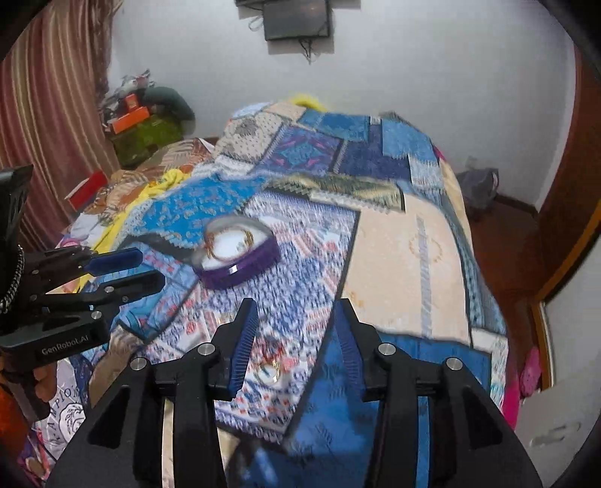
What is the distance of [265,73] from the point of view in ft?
3.950

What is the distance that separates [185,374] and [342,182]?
40.9cm

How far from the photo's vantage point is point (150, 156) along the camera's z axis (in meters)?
1.166

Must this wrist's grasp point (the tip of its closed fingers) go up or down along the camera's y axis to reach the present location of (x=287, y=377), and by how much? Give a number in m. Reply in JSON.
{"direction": "down", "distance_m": 0.072}

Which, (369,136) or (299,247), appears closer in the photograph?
(299,247)

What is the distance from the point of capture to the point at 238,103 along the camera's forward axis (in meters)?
1.400

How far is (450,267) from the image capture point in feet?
0.873

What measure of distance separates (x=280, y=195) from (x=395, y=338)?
10.84 inches

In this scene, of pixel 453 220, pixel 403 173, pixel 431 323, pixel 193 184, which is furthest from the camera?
pixel 403 173

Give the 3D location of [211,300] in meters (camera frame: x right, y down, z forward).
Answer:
(-0.090, 0.057, 0.241)

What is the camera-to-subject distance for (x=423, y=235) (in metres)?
0.313

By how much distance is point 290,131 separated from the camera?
0.675 metres

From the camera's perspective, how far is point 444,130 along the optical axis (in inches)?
45.00

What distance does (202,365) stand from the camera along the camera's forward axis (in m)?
0.067

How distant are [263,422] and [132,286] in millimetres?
136

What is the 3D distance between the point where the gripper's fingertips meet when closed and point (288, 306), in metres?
0.106

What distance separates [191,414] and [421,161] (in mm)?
736

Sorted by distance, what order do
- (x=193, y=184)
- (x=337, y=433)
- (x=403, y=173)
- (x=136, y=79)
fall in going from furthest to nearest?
(x=136, y=79) → (x=403, y=173) → (x=193, y=184) → (x=337, y=433)

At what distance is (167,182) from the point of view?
639 millimetres

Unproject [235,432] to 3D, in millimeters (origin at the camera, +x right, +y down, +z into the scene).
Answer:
(-42, 135, 126)

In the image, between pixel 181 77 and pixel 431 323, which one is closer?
pixel 431 323

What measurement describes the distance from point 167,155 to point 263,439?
1308 mm

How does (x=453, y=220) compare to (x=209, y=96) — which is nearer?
(x=453, y=220)

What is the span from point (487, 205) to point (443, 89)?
2.535ft

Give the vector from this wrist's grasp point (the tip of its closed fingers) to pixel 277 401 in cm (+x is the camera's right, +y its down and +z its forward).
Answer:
(-1.3, 8.3, 2.3)

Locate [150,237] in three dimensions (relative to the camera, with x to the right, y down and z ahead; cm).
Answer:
(-22.3, -1.6, 31.3)

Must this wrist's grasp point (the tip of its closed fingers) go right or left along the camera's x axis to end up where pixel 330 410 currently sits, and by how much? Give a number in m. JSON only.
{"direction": "right", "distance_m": 0.026}
